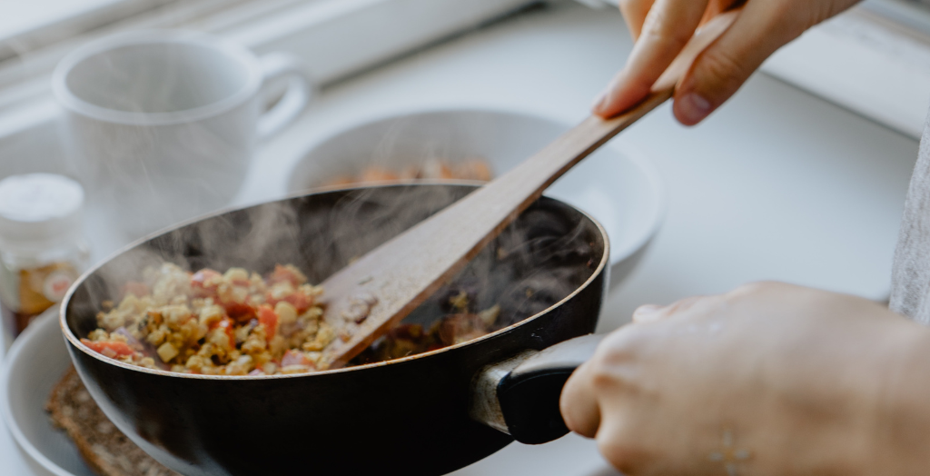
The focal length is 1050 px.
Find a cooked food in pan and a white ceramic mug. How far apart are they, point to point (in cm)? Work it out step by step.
Cooked food in pan: pixel (248, 322), depth ≈ 44.1 cm
White ceramic mug: pixel (169, 120), depth ≈ 49.9 cm
Gap in the image plane ≈ 10.4 cm
Depth gap = 49.9 − 44.1 = 5.8 cm
Total distance = √(gap in the image plane² + depth gap²) = √(10.4² + 5.8²) = 11.9 cm
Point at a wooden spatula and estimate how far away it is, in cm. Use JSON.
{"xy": [469, 226], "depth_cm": 43.9}
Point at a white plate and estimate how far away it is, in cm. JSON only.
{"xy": [502, 148], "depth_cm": 61.7}
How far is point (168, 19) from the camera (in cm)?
67.9
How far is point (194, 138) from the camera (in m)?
0.51
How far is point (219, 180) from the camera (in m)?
0.54
